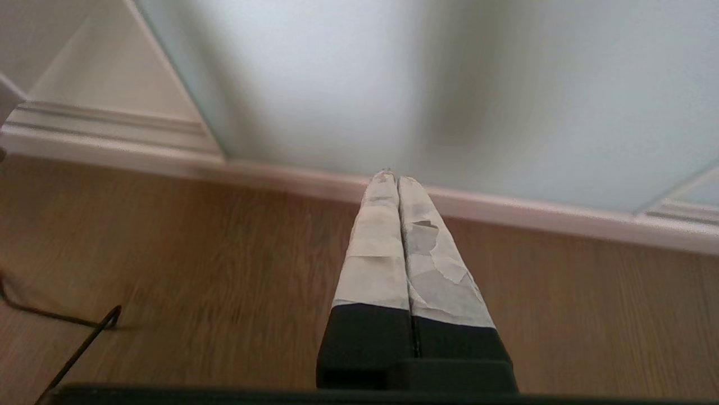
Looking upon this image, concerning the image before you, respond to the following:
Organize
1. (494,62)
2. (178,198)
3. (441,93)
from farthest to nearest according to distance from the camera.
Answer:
(178,198)
(441,93)
(494,62)

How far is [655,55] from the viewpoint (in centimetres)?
39.8

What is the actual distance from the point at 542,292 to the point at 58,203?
108.0cm

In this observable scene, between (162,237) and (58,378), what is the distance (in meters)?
0.302

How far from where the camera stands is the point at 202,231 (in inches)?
30.84

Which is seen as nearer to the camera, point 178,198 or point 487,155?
point 487,155

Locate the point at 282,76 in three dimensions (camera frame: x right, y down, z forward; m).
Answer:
(-0.111, -0.187, 0.534)

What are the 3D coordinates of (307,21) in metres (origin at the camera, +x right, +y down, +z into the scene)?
(-0.062, -0.224, 0.443)

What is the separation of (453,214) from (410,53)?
0.424m

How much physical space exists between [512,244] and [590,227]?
166mm

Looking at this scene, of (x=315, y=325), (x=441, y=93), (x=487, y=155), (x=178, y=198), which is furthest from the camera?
(x=178, y=198)

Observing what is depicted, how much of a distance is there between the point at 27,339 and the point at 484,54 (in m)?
0.932

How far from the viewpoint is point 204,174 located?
2.694ft

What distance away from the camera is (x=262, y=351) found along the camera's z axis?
68.2 cm

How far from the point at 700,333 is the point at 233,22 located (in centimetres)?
101.6

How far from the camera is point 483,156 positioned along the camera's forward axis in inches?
24.15

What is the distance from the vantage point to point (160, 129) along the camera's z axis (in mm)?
813

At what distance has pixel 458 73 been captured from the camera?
18.44 inches

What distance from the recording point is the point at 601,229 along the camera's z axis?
0.756m

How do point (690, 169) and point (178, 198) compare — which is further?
point (178, 198)

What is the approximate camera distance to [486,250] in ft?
2.553

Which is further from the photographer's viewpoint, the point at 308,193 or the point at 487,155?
the point at 308,193

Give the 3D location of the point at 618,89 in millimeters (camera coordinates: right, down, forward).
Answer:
(328, -143, 445)
